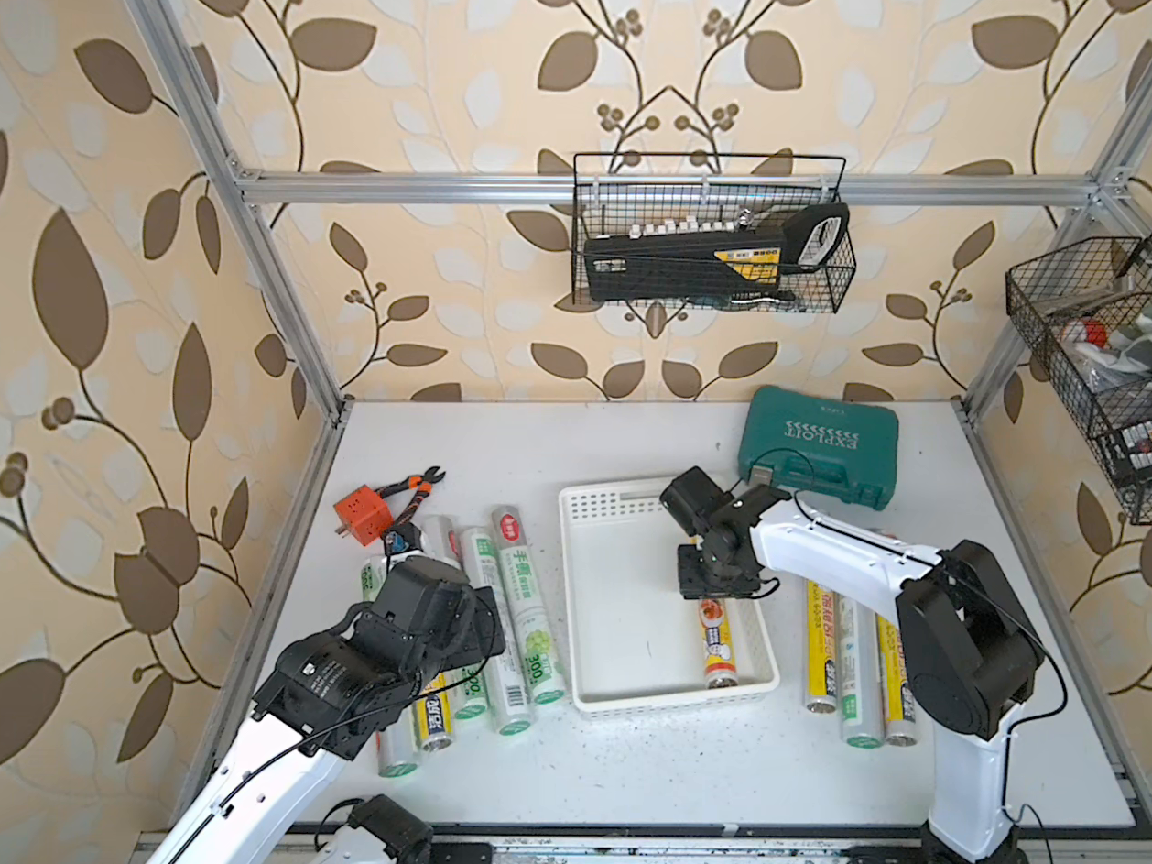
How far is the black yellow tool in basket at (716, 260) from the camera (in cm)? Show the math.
Opposite edges: (711, 222), (722, 297)
Actual span ≈ 9.3 cm
Apparent span = sqrt((722 - 711)^2 + (297 - 222)^2) = 76 px
Focal length ≈ 670 px
Distance = focal length * actual span / apparent span = 670 * 9.3 / 76 = 82.0 cm
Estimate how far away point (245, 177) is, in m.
0.920
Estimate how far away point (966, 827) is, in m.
0.622
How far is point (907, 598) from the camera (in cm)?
51.7
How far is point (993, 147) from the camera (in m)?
0.906
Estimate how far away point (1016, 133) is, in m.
0.891
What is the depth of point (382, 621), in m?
0.528
